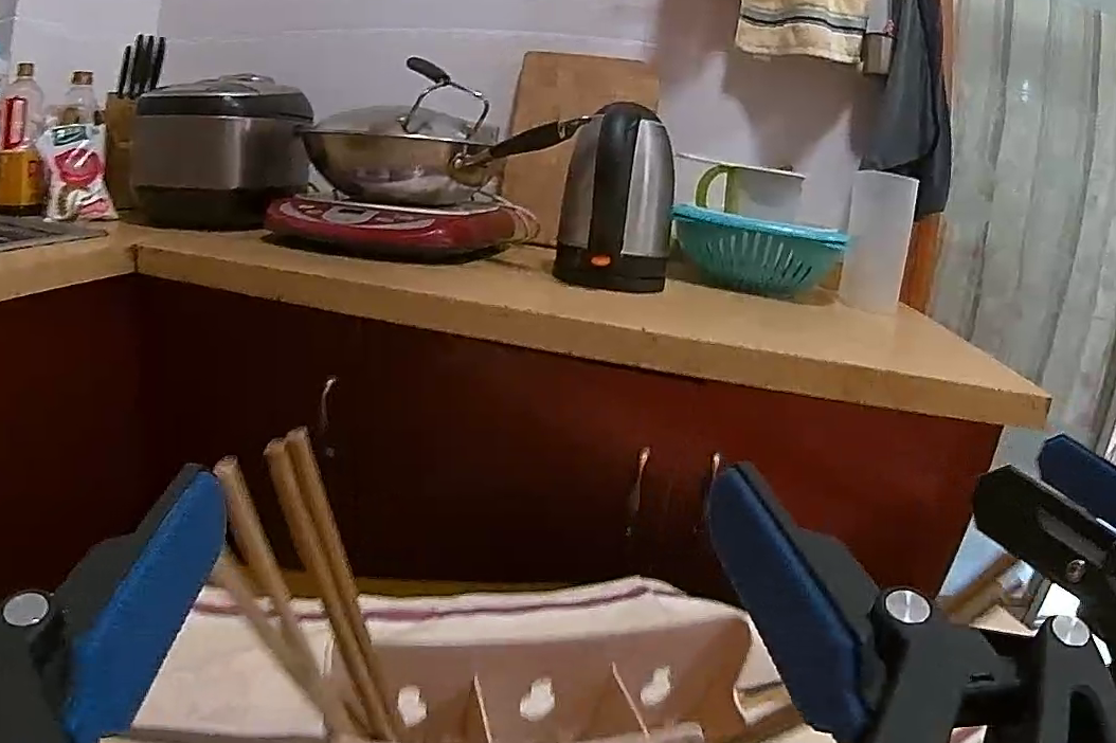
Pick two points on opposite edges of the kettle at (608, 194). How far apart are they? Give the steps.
True span ≈ 13.6 cm
Edges: (564, 189), (672, 202)
Span in pixels = √((672 - 564)² + (202 - 189)²) = 109 px
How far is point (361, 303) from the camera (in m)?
0.694
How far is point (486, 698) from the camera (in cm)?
24.6
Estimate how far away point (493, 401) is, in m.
0.672
